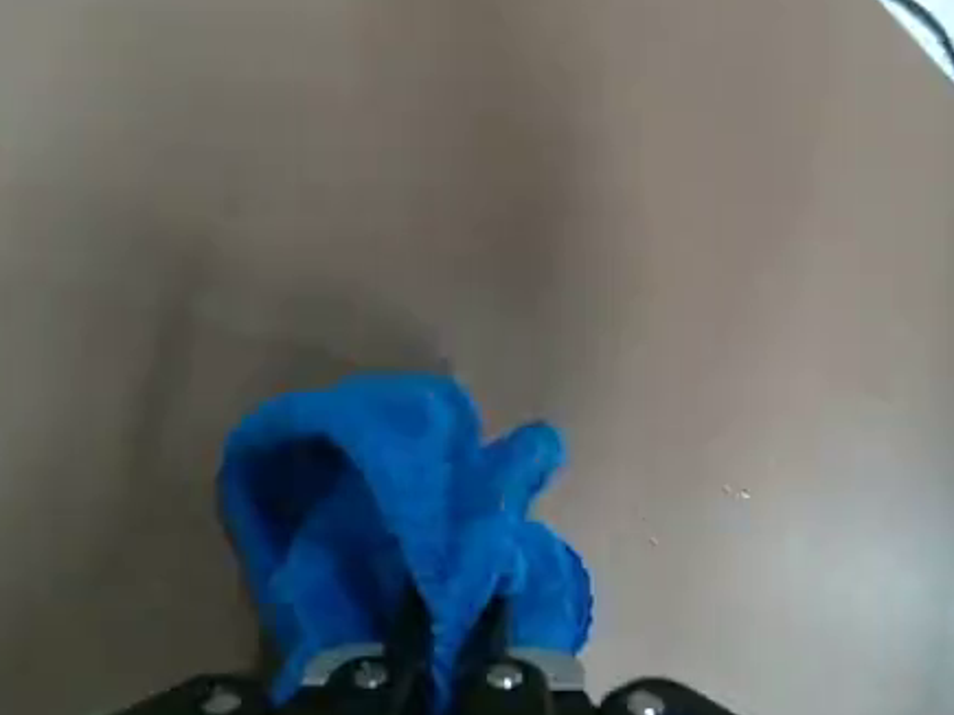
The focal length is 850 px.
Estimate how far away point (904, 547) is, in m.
0.412
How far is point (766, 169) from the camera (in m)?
0.337
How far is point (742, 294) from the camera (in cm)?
32.8
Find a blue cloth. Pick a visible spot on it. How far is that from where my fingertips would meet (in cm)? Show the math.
Where the fingertips would meet: at (463, 610), depth ~ 15.6 cm
Blue cloth: at (365, 487), depth ~ 14.9 cm
Ahead = object depth - fingertip depth = 14.9 - 15.6 = -0.7 cm
Right of the fingertips ~ -1.7 cm
Down from the fingertips ~ -2.4 cm
Total distance = sqrt(ahead**2 + right**2 + down**2) = sqrt((-0.7)**2 + (-1.7)**2 + (-2.4)**2) = 3.0 cm
